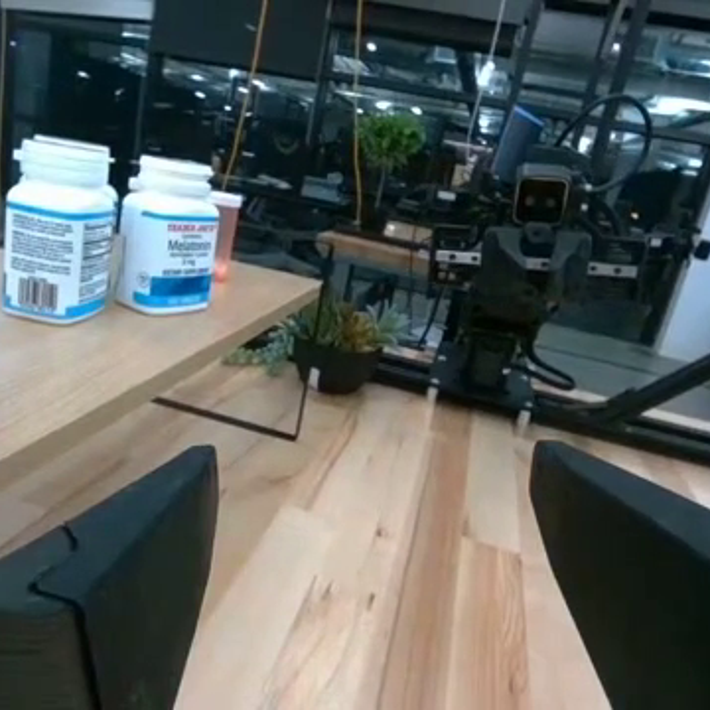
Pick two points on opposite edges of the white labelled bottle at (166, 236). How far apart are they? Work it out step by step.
True span ~ 5.2 cm
Edges: (123, 232), (216, 241)
Apparent span = sqrt((216 - 123)**2 + (241 - 232)**2) = 93 px
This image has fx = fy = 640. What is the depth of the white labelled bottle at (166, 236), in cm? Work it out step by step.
Distance from the camera = focal length * true span / apparent span = 640 * 5.2 / 93 = 35.8 cm
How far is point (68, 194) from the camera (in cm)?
29.4
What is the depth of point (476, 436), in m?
0.663
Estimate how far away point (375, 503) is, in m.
0.496
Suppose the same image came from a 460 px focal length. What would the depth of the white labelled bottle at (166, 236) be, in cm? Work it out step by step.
Distance from the camera = focal length * true span / apparent span = 460 * 5.2 / 93 = 25.7 cm
